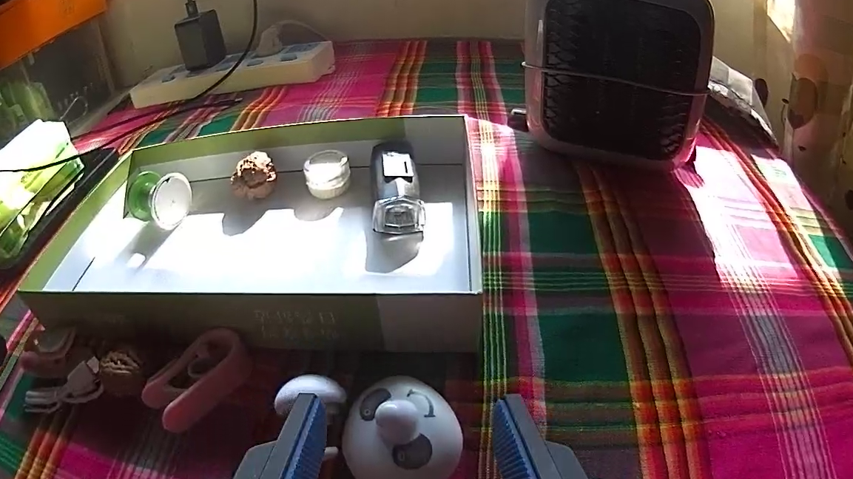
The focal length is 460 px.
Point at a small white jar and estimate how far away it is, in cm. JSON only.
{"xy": [328, 174], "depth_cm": 25.5}
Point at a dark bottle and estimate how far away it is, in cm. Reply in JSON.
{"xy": [398, 199], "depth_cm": 22.3}
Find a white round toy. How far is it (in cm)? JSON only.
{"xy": [402, 435], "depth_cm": 13.7}
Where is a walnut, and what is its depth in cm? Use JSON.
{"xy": [255, 177], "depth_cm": 25.1}
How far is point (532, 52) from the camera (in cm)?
24.5
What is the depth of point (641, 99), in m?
0.224
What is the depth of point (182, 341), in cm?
19.0
